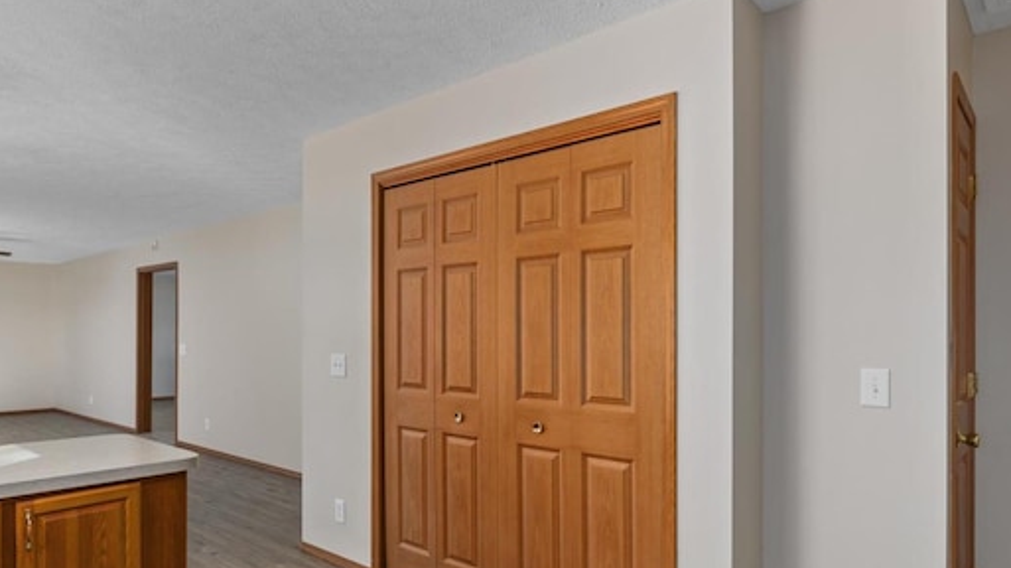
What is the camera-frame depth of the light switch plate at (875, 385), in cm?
217.4
